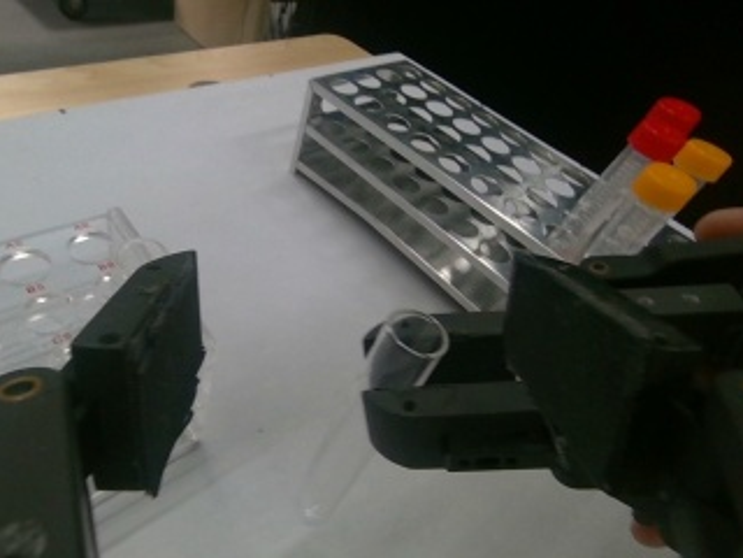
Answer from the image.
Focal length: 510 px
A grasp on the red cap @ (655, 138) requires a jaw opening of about 1.9 cm.
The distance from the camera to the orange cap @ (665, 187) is 20.6 cm.
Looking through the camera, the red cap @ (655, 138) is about 22.4 cm away.
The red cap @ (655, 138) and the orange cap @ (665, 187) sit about 3.3 cm from each other.
